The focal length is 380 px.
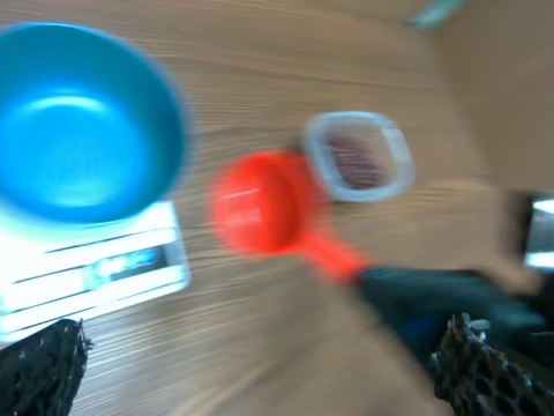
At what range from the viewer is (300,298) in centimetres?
45.2

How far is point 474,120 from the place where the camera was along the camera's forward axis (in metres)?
0.834

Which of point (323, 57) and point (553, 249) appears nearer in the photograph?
point (553, 249)

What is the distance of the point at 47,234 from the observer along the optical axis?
1.007ft

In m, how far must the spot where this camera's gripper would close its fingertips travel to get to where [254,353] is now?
0.326

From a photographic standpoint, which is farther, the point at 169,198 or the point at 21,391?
the point at 169,198

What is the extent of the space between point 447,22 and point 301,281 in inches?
29.31

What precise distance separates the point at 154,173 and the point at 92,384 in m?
0.188

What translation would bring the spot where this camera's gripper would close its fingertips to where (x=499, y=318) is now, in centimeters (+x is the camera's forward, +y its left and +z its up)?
(9.8, -11.7, -2.3)

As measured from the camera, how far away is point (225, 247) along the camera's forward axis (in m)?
0.419

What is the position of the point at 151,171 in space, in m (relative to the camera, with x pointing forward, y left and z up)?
(0.351, 0.118, 0.034)

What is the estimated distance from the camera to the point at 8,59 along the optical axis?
0.275 metres

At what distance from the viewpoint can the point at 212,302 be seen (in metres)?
0.390

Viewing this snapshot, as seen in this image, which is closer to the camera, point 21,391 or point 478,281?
point 21,391

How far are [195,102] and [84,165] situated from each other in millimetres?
177

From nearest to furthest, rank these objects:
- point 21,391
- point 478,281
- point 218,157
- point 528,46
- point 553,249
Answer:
point 21,391 → point 553,249 → point 478,281 → point 218,157 → point 528,46

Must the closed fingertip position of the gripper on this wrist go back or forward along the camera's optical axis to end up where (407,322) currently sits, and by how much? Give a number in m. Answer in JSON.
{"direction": "forward", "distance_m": 0.117}

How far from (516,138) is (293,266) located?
1.986 feet

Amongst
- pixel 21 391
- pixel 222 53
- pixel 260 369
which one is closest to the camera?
pixel 21 391

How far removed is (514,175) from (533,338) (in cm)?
71.0

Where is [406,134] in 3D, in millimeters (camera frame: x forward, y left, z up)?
(695, -239, 135)

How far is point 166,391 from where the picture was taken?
1.113 feet

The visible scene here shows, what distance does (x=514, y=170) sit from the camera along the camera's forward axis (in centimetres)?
78.3

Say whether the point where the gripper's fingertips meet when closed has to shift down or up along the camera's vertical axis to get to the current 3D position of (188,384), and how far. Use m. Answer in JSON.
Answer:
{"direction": "down", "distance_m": 0.133}

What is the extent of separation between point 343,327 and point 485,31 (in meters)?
0.713

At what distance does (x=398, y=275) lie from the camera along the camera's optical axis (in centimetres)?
21.7

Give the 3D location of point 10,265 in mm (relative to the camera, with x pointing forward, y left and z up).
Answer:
(288, 209, -45)
